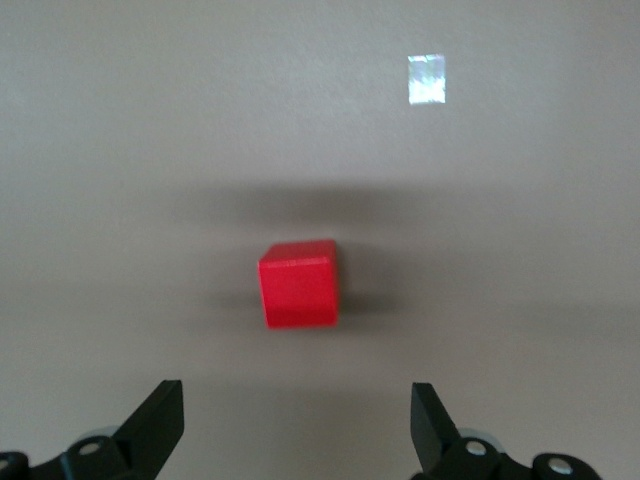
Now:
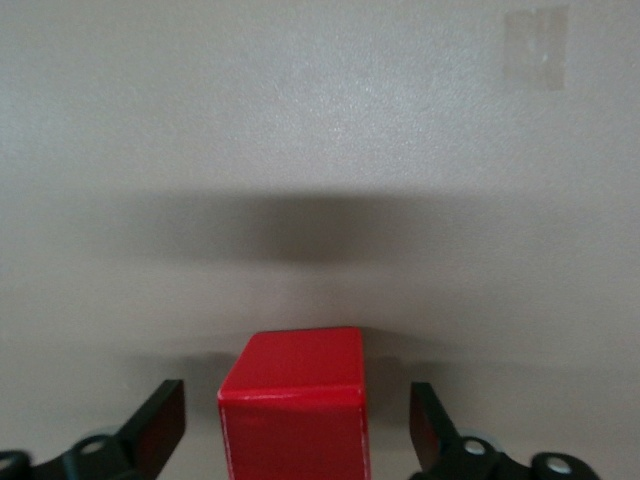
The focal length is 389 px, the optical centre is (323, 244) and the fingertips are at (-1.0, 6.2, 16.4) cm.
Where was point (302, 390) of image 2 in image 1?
[301, 261]
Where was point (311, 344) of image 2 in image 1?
[306, 246]
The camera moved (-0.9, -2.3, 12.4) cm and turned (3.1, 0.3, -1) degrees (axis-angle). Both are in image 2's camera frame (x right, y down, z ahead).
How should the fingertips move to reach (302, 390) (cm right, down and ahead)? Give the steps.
Match in image 1: (301, 261)
Lens distortion: small
Corrected for the turn = (301, 261) rotated by (-3.1, -0.3, 1) degrees = (298, 282)
Parallax in y = 282 - 390 = -108 px
Pixels from centre = 282 - 244 = 38 px
Depth = (focal length × move down - pixels from centre × move ahead) / parallax = (389 × (-2.3) - 38 × 12.4) / (-108) = (-894.7 - 471.2) / (-108) = -1365.9 / (-108) = 12.6 cm
Right of the camera = (x - centre x) × depth / focal length = (302 - 323) × 12.6 / 389 = -0.7 cm
Down from the camera = (y - centre y) × depth / focal length = (390 - 244) × 12.6 / 389 = 4.7 cm
Offset = (right, down, depth) - fingertips = (-0.7, 4.7, 12.6) - (-1.0, 6.2, 16.4) = (0.3, -1.5, -3.8) cm
Between the fingers? maybe
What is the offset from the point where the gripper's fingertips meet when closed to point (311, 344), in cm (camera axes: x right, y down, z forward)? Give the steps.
Match in image 1: (306, 246)
Lens distortion: small
Corrected for the turn = (306, 246) rotated by (-3.1, -0.3, 1) degrees = (304, 267)
Parallax in y = 267 - 344 = -77 px
Pixels from centre = 267 - 244 = 23 px
Depth = (focal length × move down - pixels from centre × move ahead) / parallax = (389 × (-2.3) - 23 × 12.4) / (-77) = (-894.7 - 285.2) / (-77) = -1179.9 / (-77) = 15.3 cm
Right of the camera = (x - centre x) × depth / focal length = (311 - 323) × 15.3 / 389 = -0.5 cm
Down from the camera = (y - centre y) × depth / focal length = (344 - 244) × 15.3 / 389 = 3.9 cm
Offset = (right, down, depth) - fingertips = (-0.5, 3.9, 15.3) - (-1.0, 6.2, 16.4) = (0.5, -2.3, -1.1) cm
Between the fingers? no
